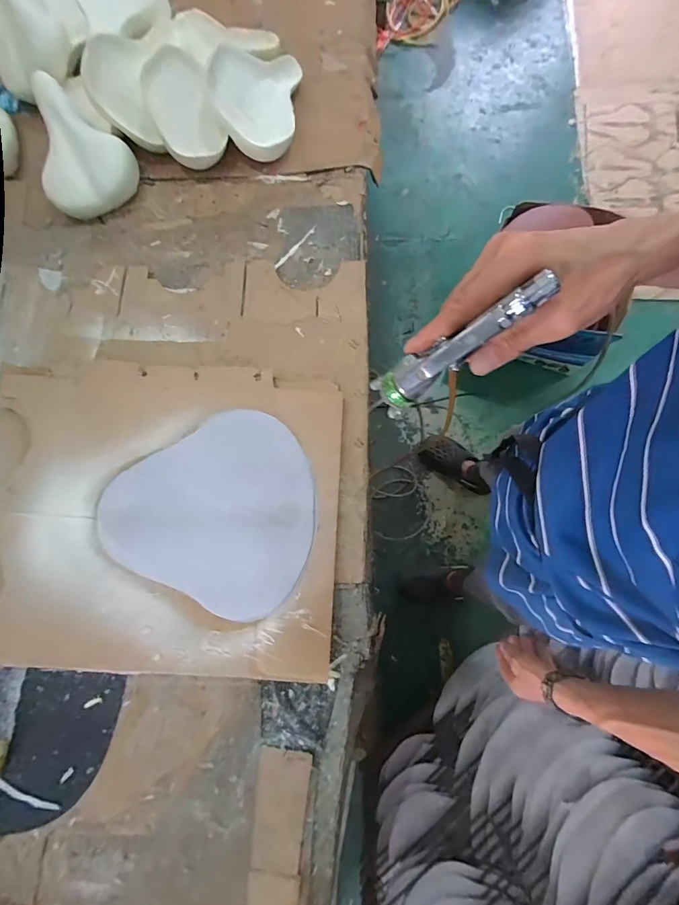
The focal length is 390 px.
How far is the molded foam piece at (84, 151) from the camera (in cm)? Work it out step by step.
Endpoints: (31, 87), (139, 184)
Actual span ≈ 30.1 cm
Span in the image = √((139 - 31)² + (184 - 87)²) = 145 px
Distance from the camera = focal length · actual span / span in the image = 390 · 30.1 / 145 = 81.0 cm
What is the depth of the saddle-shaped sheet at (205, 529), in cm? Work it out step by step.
Endpoints: (96, 515), (315, 515)
Actual span ≈ 37.3 cm
Span in the image = 315 - 96 = 219 px
Distance from the camera = focal length · actual span / span in the image = 390 · 37.3 / 219 = 66.4 cm
